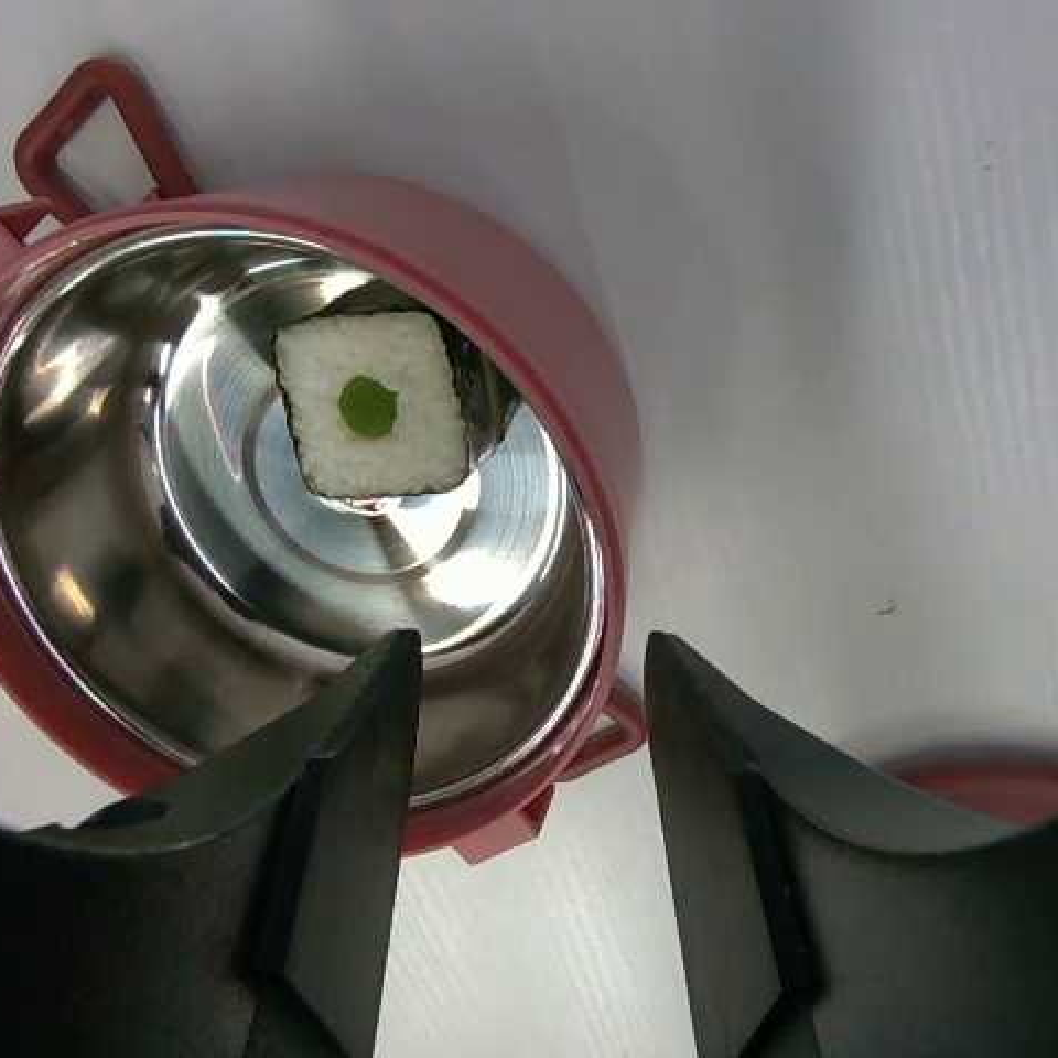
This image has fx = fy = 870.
The white rice square near (x=395, y=351) is roughly 1.5 inches across.
The photo places the red handle near (x=102, y=78) at a depth of 7.5 inches.
